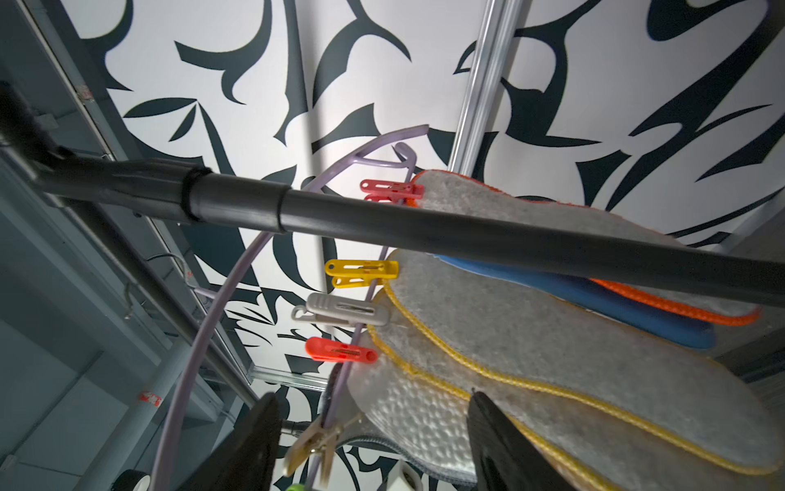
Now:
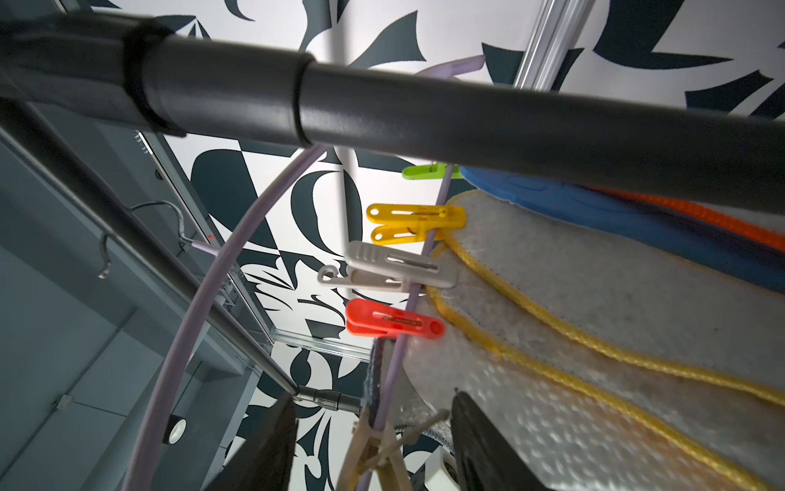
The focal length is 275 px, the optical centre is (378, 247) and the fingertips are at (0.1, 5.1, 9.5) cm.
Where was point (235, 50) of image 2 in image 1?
[243, 183]
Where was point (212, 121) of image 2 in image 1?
[229, 221]
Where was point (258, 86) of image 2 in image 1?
[256, 203]
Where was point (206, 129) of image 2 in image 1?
[224, 224]
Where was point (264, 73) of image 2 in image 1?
[260, 196]
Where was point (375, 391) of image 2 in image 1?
[326, 402]
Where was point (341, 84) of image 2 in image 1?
[304, 202]
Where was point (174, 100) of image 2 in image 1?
[208, 210]
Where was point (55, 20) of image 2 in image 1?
[141, 167]
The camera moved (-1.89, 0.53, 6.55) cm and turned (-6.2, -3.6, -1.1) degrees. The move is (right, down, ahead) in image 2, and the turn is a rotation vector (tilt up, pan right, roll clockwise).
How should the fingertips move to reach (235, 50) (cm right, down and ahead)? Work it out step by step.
Match in image 1: (243, 183)
Lens distortion: small
With the camera's turn undone = (243, 183) rotated by (6.2, 3.6, 1.1) degrees = (261, 151)
Shift in y = 151 - 50 = 101 px
Pixels from centre = 151 - 247 = -96 px
Depth = (focal length * move down - pixels from centre * move ahead) / shift = (275 * 0.53 - (-96) * 6.55) / 101 = (145.75 - (-628.8)) / 101 = 774.55 / 101 = 7.7 cm
Right of the camera ~ -4.0 cm
Down from the camera ~ -5.1 cm
Offset = (right, down, depth) - fingertips = (-4.0, -5.1, 7.7) - (0.1, 5.1, 9.5) = (-4.1, -10.2, -1.8) cm
Between the fingers? no
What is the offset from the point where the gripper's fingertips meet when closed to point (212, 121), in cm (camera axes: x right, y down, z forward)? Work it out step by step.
Match in image 1: (229, 221)
Lens distortion: small
With the camera's turn undone = (229, 221) rotated by (6.2, 3.6, 1.1) degrees = (249, 189)
Shift in y = 189 - 121 = 68 px
Pixels from centre = 189 - 247 = -58 px
Depth = (focal length * move down - pixels from centre * move ahead) / shift = (275 * 0.53 - (-58) * 6.55) / 68 = (145.75 - (-379.9)) / 68 = 525.65 / 68 = 7.7 cm
Right of the camera ~ -4.7 cm
Down from the camera ~ -3.3 cm
Offset = (right, down, depth) - fingertips = (-4.7, -3.3, 7.7) - (0.1, 5.1, 9.5) = (-4.8, -8.4, -1.8) cm
Between the fingers? no
